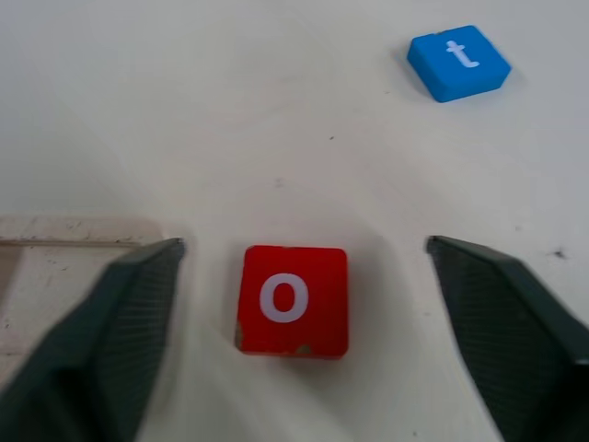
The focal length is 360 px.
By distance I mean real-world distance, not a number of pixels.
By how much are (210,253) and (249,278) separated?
22 millimetres

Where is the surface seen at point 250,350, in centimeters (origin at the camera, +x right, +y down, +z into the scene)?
(-1.0, 3.4, 9.5)

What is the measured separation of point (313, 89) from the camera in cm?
15.5

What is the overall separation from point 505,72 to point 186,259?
14.2 centimetres

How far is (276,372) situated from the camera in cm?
10.3

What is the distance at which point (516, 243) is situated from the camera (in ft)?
0.395

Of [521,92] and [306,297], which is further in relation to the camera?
[521,92]

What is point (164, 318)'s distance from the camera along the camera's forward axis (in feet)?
0.278

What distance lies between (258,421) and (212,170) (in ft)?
0.276

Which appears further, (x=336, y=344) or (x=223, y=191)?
(x=223, y=191)

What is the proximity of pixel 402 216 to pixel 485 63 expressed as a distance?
0.078 metres

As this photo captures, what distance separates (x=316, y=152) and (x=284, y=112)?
2.4 centimetres

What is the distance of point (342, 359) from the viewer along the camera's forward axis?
104 mm

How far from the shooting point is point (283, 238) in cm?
12.2

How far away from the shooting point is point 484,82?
14.7cm

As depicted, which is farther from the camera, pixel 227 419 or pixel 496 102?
pixel 496 102

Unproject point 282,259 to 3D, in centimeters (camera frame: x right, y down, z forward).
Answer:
(-0.2, 1.1, 10.7)

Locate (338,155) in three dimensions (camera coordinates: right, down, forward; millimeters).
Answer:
(19, -25, 138)

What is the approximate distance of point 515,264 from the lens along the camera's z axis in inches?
2.87

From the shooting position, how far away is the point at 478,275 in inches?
3.10
